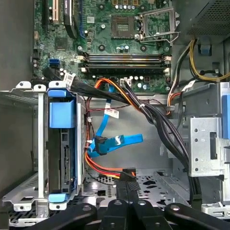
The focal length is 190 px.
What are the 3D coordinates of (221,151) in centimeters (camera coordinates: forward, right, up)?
(19.6, 11.1, -3.8)

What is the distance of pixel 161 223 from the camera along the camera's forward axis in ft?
0.302

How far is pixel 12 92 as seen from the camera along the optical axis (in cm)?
19.8

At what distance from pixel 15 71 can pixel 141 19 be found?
230mm

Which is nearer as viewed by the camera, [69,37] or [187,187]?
[187,187]

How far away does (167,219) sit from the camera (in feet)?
0.359

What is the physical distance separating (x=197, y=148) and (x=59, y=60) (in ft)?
0.850

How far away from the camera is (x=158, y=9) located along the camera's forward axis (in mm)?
330

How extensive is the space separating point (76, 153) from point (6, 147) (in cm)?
9.9

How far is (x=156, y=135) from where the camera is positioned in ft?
1.171

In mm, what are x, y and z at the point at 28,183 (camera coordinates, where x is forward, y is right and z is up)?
(247, -114, -90)

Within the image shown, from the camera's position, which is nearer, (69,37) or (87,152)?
(87,152)

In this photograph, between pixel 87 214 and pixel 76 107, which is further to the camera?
pixel 76 107

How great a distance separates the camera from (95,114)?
34.6 cm

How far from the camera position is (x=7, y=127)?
0.801 feet

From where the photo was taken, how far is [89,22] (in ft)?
1.118

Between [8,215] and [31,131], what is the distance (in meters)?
0.176

